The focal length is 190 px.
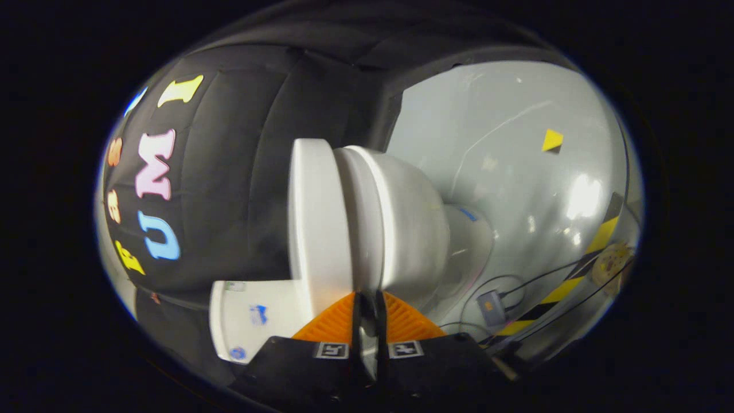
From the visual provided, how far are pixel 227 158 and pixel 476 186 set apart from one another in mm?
868

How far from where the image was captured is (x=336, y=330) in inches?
3.21

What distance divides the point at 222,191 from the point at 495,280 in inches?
38.75

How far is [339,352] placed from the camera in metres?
0.058

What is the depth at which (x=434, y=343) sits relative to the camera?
0.062m

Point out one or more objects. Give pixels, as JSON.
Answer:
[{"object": "lid", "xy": [312, 212]}, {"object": "toilet", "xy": [413, 229]}]

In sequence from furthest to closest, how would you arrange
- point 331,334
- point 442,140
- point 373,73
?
point 373,73 > point 442,140 > point 331,334

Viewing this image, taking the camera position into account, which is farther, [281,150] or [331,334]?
[281,150]

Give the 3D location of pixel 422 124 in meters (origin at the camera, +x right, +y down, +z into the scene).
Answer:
(0.176, -0.366, 0.579)

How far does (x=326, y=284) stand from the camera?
118 millimetres

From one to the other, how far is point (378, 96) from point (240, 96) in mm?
629

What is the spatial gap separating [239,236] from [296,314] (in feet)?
1.809

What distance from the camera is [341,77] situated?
61.5 centimetres

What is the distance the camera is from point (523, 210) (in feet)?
1.014

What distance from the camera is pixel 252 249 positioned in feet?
2.518

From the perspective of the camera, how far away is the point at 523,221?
308 millimetres

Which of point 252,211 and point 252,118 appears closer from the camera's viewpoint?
point 252,118

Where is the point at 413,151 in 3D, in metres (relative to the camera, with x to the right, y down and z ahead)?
(0.145, -0.256, 0.620)
